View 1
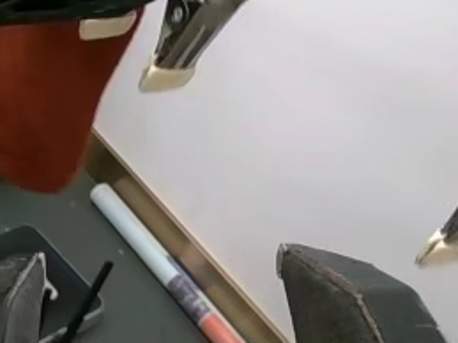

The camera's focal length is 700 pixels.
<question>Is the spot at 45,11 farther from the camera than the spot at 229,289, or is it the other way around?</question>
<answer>the spot at 229,289</answer>
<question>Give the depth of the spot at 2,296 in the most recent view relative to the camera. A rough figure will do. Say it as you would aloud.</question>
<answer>eight centimetres</answer>
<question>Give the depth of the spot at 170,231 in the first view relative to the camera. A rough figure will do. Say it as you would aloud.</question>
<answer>one hundred thirty-seven centimetres</answer>
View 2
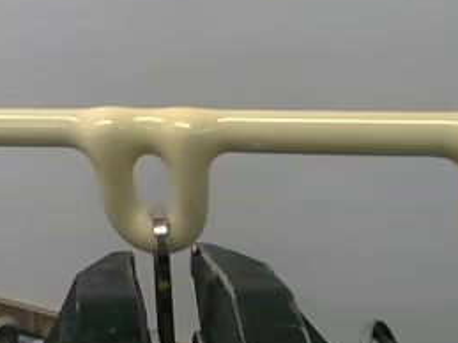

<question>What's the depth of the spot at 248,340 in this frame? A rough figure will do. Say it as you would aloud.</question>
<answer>seven centimetres</answer>
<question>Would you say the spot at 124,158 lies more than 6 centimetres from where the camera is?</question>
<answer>yes</answer>
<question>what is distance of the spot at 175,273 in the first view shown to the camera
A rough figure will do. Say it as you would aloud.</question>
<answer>one hundred thirty-two centimetres</answer>
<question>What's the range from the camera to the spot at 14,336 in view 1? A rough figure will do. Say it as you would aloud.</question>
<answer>eight centimetres</answer>
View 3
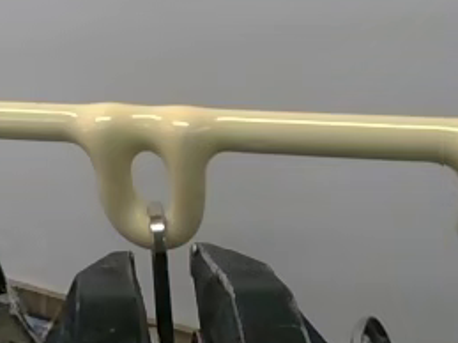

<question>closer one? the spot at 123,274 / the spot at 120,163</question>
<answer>the spot at 123,274</answer>
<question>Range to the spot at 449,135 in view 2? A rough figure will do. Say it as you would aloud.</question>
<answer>eleven centimetres</answer>
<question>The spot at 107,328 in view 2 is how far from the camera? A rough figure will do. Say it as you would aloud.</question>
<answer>seven centimetres</answer>
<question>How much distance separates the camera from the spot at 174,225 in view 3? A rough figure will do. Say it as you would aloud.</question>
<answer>twelve centimetres</answer>
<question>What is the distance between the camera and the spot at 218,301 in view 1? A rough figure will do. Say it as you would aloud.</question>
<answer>one hundred thirty-one centimetres</answer>
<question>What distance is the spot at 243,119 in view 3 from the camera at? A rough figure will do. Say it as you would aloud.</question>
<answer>eleven centimetres</answer>
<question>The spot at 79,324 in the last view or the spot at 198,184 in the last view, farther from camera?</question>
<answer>the spot at 198,184 in the last view</answer>
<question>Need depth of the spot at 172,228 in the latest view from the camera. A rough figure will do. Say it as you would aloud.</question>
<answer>twelve centimetres</answer>
